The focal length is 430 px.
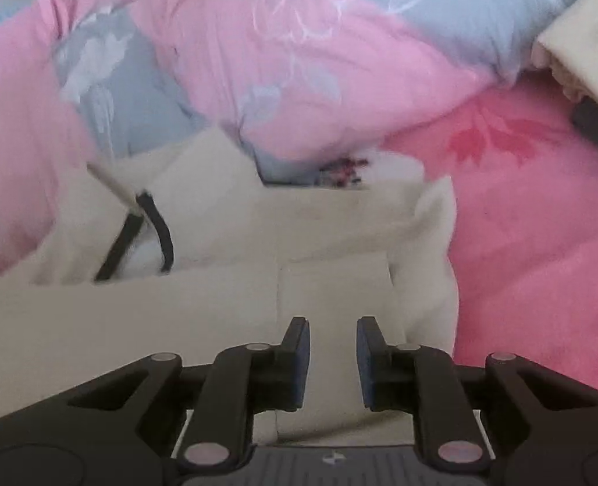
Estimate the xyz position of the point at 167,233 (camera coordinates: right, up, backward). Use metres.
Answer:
(-0.115, 0.008, -0.371)

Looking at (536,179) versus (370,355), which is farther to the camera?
(536,179)

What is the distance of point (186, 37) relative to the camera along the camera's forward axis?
0.464 metres

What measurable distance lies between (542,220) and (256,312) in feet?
0.681

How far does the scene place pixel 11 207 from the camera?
41.7 cm

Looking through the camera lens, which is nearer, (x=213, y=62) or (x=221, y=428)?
(x=221, y=428)

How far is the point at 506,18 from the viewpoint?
367 mm

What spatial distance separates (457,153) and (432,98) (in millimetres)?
69

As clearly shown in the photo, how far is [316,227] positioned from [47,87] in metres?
0.428

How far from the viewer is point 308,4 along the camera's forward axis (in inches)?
14.53

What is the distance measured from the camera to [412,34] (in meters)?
0.366

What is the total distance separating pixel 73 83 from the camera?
0.456 m

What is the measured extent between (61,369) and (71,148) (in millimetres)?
253

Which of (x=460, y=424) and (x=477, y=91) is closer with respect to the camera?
(x=460, y=424)

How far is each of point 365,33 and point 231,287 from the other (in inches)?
10.27

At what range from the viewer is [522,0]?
360 mm

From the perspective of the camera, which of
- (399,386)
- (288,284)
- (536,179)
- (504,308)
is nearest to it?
(399,386)

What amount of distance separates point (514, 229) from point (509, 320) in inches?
3.48

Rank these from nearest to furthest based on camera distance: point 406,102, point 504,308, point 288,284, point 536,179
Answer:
point 504,308
point 288,284
point 536,179
point 406,102

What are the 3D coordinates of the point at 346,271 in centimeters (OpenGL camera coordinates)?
(2.8, -1.7, -25.7)

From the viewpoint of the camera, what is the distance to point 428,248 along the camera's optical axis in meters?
0.248

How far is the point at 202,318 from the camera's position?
0.871 feet

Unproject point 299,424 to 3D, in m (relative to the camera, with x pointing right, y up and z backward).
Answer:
(-0.001, -0.081, -0.184)
